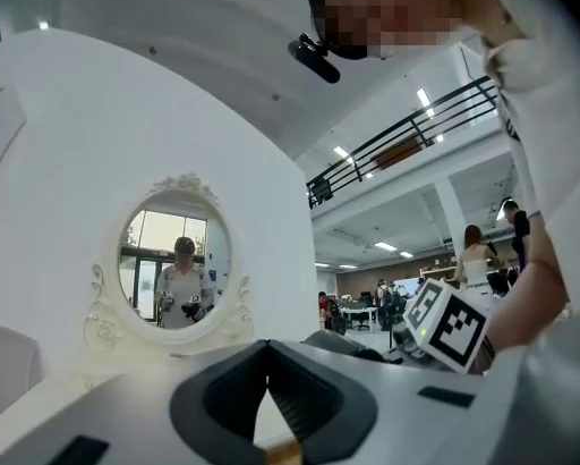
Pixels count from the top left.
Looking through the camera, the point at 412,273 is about 4241 mm away.
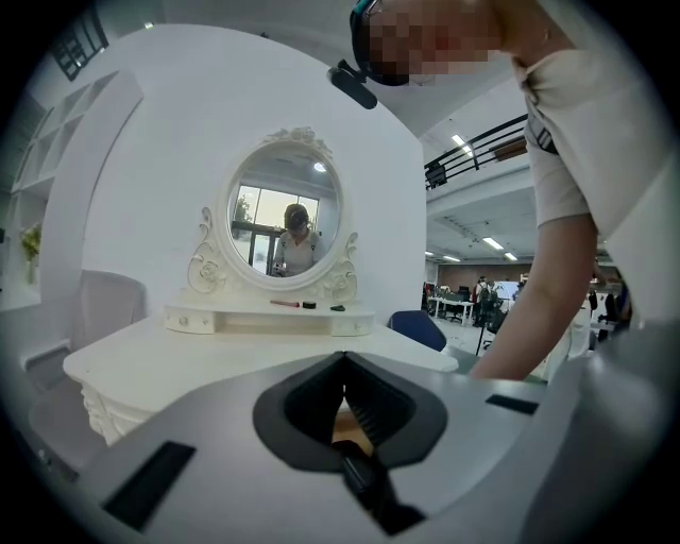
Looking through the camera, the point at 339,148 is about 594 mm away.
